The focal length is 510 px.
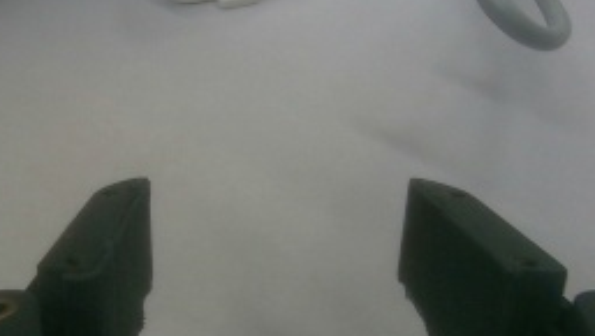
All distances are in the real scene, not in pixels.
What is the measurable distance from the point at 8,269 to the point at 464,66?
0.202 meters

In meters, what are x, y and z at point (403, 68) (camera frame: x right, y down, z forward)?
(0.046, -0.044, 0.231)

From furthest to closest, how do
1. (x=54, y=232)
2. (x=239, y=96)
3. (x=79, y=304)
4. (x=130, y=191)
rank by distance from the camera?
(x=239, y=96) → (x=54, y=232) → (x=130, y=191) → (x=79, y=304)

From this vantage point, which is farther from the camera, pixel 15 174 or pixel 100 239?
pixel 15 174

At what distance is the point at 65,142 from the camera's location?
198 millimetres

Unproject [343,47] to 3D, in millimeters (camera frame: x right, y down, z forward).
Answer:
(21, -56, 240)

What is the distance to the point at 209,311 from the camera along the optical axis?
0.155m

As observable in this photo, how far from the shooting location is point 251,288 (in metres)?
0.161

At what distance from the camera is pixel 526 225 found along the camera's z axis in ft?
0.592

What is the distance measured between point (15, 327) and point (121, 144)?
0.147 metres

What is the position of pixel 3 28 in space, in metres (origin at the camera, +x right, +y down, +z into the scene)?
(-0.153, -0.073, 0.247)

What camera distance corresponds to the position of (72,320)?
0.065 metres

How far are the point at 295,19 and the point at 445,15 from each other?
0.073 metres

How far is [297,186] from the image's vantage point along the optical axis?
0.188 m

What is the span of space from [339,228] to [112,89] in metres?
0.120

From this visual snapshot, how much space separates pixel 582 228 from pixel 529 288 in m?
0.125

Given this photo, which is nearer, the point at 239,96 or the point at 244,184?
the point at 244,184

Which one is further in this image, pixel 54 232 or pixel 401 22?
pixel 401 22

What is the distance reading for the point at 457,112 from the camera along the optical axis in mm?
214

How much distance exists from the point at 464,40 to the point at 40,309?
0.225 metres

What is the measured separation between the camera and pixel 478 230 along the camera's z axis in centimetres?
8.4

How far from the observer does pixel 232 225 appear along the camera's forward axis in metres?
0.176

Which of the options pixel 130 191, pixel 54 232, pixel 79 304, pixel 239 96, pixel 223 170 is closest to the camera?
pixel 79 304
